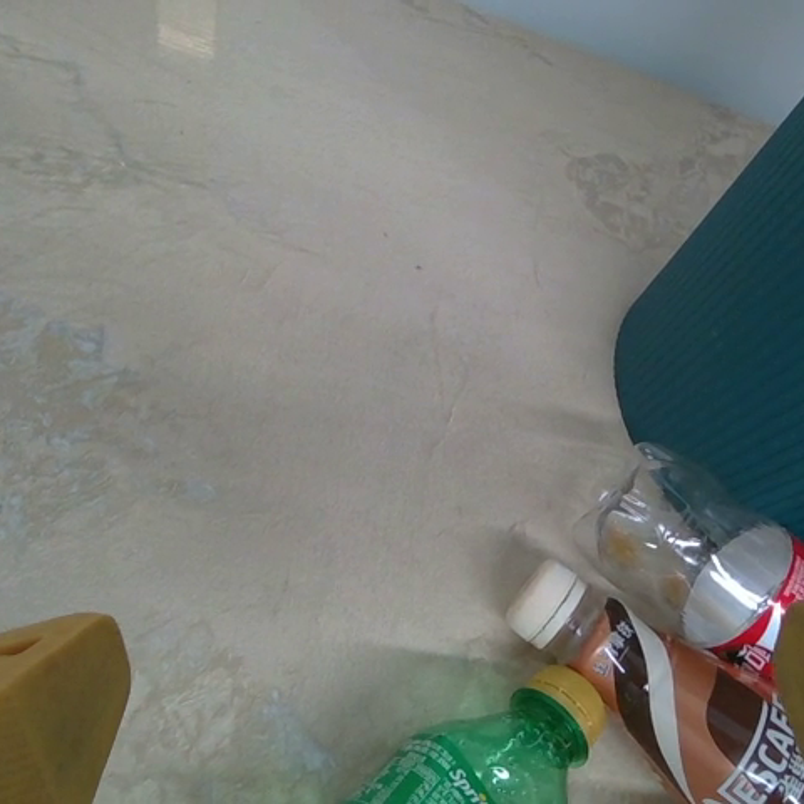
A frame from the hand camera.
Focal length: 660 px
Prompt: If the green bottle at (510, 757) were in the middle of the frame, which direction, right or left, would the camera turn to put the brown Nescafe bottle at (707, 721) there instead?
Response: right

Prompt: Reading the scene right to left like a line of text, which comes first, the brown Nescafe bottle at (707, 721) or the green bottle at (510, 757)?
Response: the brown Nescafe bottle

